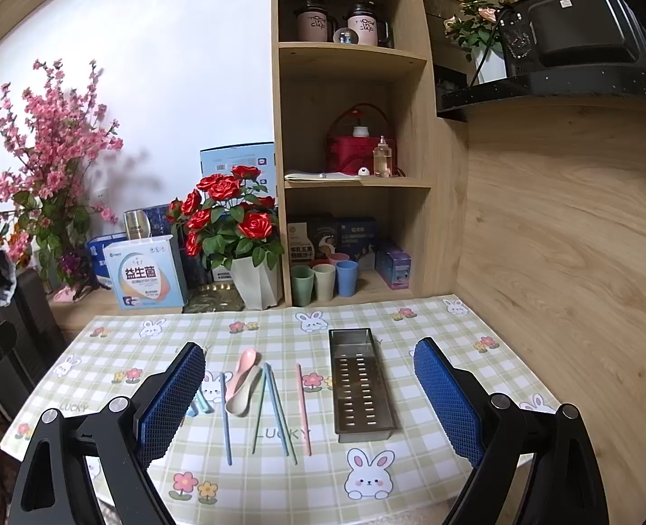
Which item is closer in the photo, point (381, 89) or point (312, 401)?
point (312, 401)

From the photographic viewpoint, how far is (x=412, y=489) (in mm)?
290

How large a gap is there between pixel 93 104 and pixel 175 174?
1.894 ft

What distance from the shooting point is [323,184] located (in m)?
0.66

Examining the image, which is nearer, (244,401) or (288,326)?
(244,401)

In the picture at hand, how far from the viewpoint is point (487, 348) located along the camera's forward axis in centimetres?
58.5

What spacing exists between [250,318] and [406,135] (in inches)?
29.84

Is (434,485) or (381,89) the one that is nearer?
(434,485)

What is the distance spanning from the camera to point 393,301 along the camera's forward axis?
0.83 metres

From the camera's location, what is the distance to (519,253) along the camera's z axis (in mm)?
554

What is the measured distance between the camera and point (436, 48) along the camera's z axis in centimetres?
83.2

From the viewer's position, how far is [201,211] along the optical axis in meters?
0.64

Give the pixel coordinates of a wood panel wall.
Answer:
(560, 251)

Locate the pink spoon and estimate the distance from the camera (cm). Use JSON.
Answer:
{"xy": [246, 365], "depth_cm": 55.1}

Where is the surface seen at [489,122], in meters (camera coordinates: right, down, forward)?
(0.450, -0.375, 0.582)

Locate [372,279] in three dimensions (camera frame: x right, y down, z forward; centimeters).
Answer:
(18.7, 6.2, 103.3)

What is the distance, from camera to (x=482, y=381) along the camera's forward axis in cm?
48.7

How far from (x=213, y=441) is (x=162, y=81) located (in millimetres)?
1212

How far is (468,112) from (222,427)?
3.233 feet
